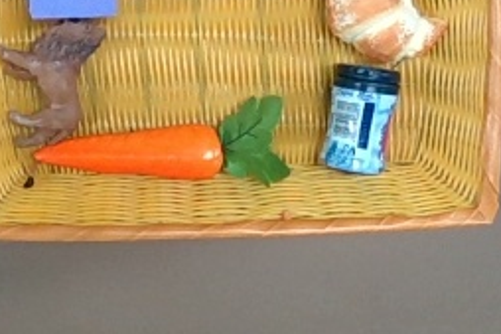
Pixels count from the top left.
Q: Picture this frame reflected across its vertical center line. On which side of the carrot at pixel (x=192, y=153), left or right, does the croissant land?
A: left
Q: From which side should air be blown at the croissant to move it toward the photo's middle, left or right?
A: right
